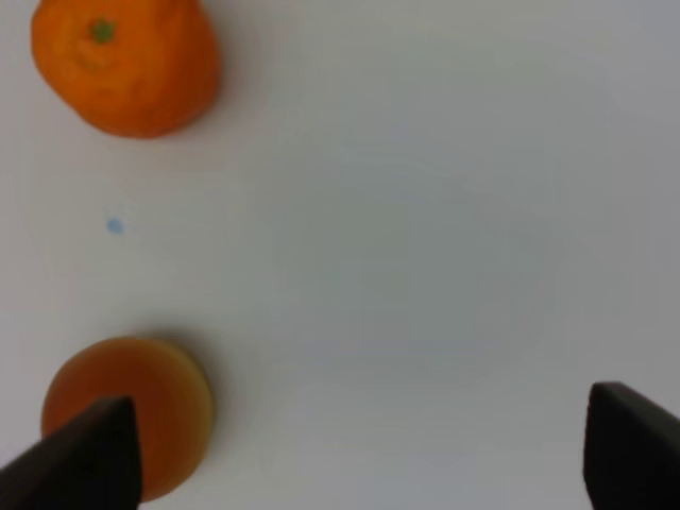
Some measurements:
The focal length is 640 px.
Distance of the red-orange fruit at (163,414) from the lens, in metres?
approximately 0.232 metres
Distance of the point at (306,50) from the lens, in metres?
approximately 0.292 metres
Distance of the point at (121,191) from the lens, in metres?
approximately 0.291 metres
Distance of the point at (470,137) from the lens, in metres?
approximately 0.284 metres
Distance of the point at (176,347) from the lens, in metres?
approximately 0.276 metres
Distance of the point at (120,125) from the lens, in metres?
approximately 0.251 metres
